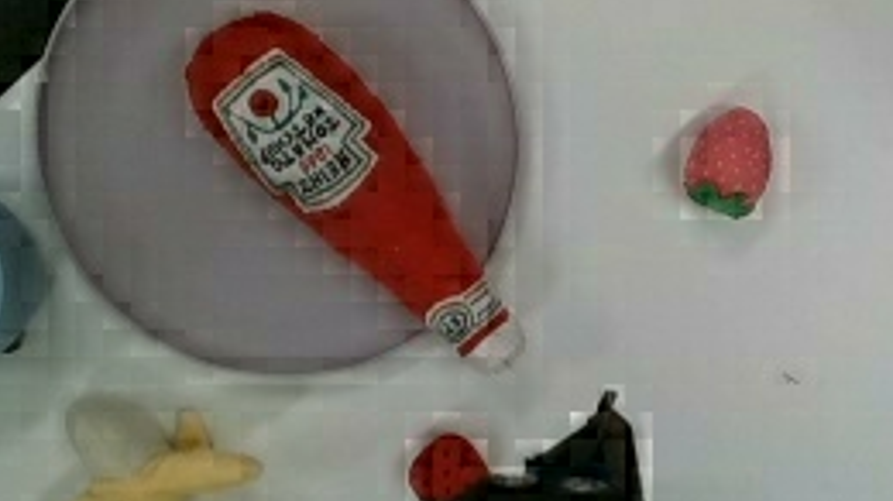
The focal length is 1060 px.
- Looking at this picture, how long is the ketchup?
[a] 19 cm
[b] 35 cm
- [a]
- Checking: how far is the ketchup from my camera right now?
[a] 95 cm
[b] 49 cm
[c] 25 cm
[d] 183 cm
- [b]
- How far from the camera would you say the plate is?
[a] 32 cm
[b] 88 cm
[c] 20 cm
[d] 53 cm
- [d]
- What does the ketchup measure across?
[a] 11 cm
[b] 6 cm
[c] 3 cm
[d] 22 cm
- [b]
